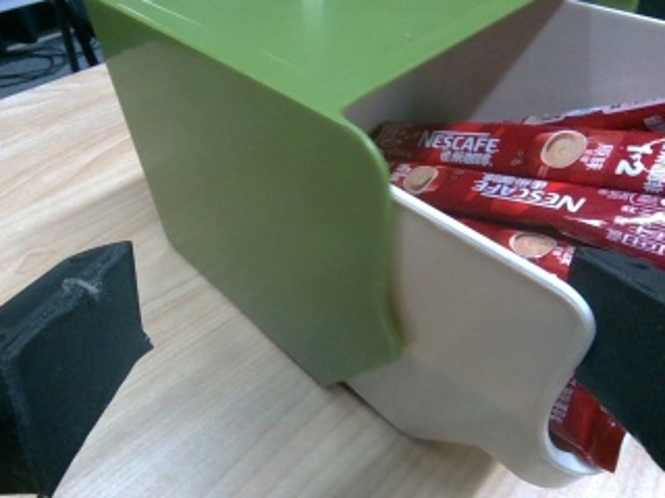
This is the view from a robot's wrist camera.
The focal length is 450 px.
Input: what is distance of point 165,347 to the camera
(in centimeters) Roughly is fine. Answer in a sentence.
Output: Point 165,347 appears at a camera distance of 20 centimeters.
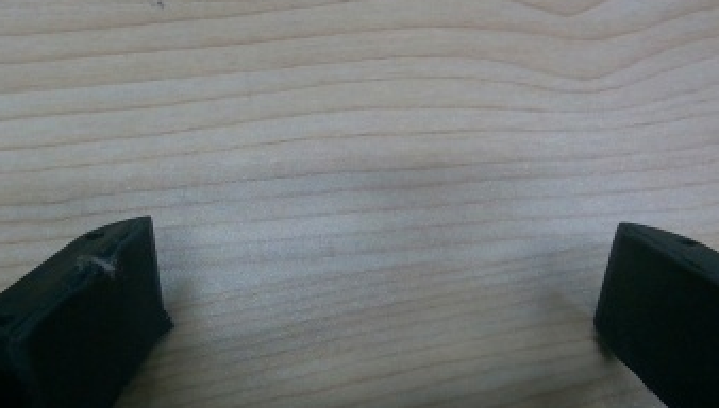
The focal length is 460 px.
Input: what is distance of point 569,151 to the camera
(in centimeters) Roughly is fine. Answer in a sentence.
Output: Point 569,151 appears at a camera distance of 12 centimeters.
